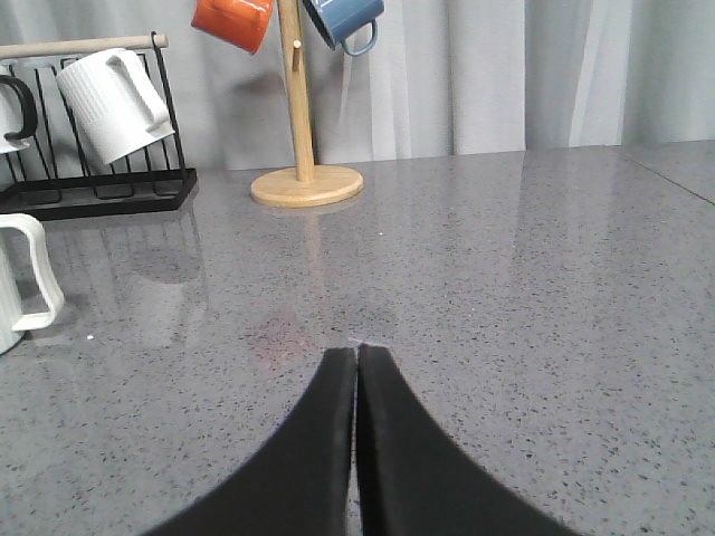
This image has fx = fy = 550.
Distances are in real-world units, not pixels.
Operator: How much is the distance from the spot at (244, 442) to the spot at (617, 338)? A rough figure will do. Reply in plain English.
Robot: Straight line: 22 cm.
Operator: How much is the distance from the spot at (504, 334) to the spot at (103, 493)? A rough figure will do. Reply in plain English.
Robot: Straight line: 23 cm.
Operator: How much is the distance from the spot at (322, 321) to the spot at (671, 372)? A rough figure will do. Reply in plain English.
Robot: Straight line: 21 cm.
Operator: the depth at the spot at (671, 372)? A rough figure will do. Reply in plain English.
Robot: Approximately 30 cm.
Operator: Is it the spot at (617, 338) or the spot at (261, 418) that's closer to the camera? Reply in plain English.
Robot: The spot at (261, 418) is closer.
Operator: the depth at the spot at (244, 442)? A rough figure will do. Reply in plain English.
Robot: I'd say 27 cm.
